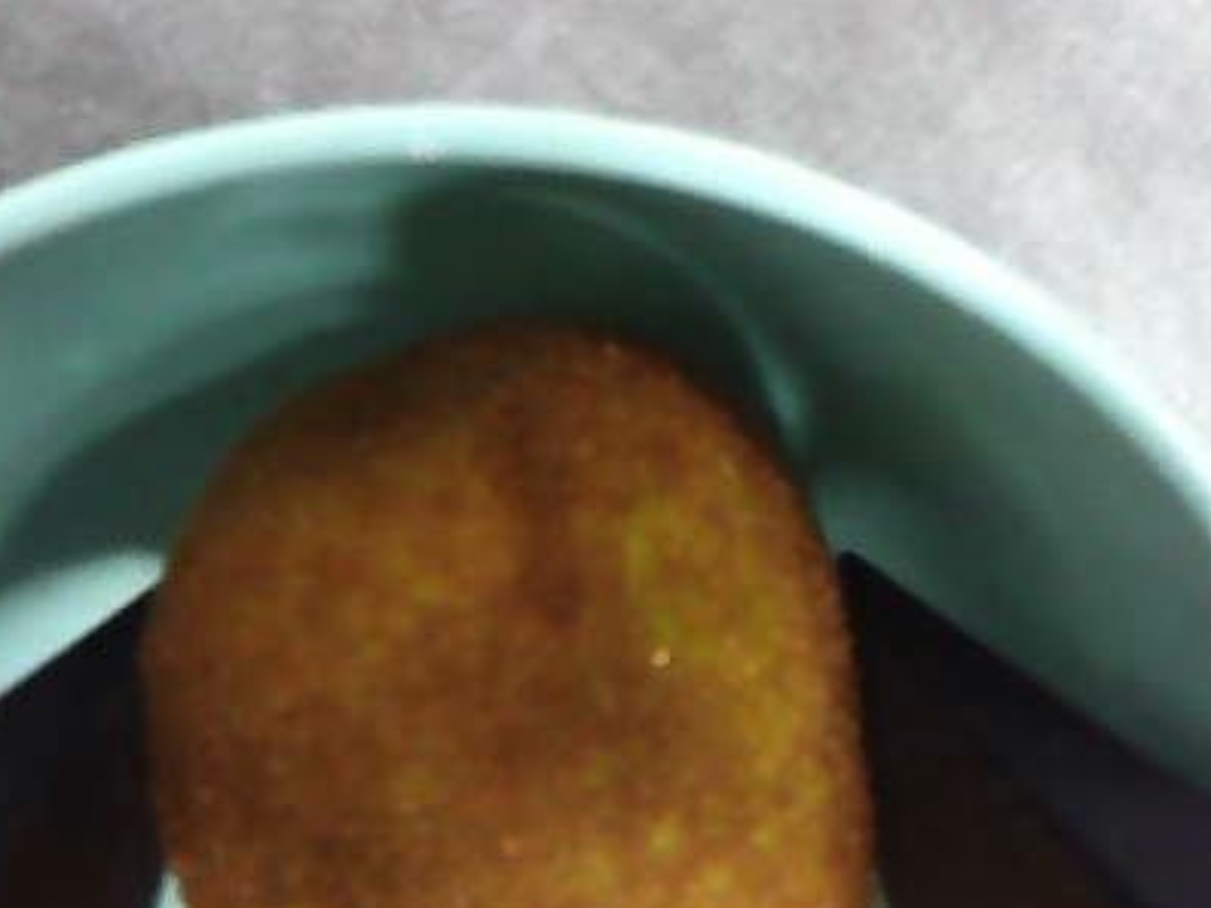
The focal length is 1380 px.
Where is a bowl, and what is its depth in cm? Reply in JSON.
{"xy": [438, 191], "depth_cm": 10.3}
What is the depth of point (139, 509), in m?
0.124
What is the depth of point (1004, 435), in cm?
10.3
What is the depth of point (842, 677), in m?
0.099
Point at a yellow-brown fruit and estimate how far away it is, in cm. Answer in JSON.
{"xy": [503, 664], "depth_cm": 8.7}
